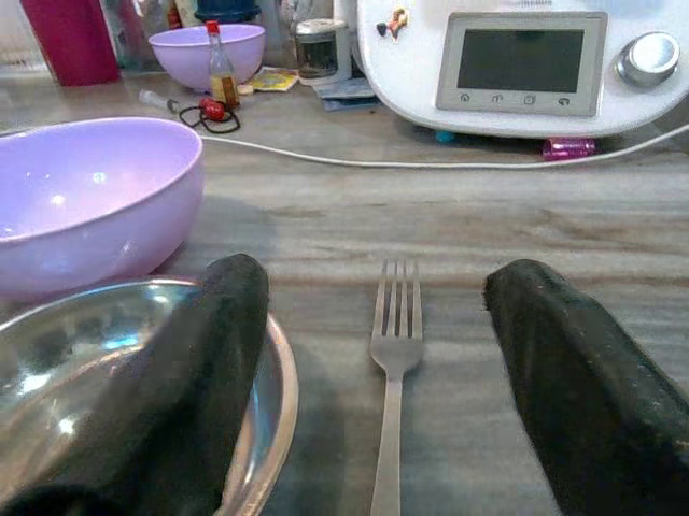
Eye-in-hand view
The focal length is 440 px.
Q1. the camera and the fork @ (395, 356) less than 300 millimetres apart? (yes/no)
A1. yes

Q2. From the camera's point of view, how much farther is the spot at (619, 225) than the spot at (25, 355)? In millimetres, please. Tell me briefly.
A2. It's 88 millimetres farther away.

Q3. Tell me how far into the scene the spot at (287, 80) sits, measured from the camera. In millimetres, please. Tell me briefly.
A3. Depth: 539 millimetres.

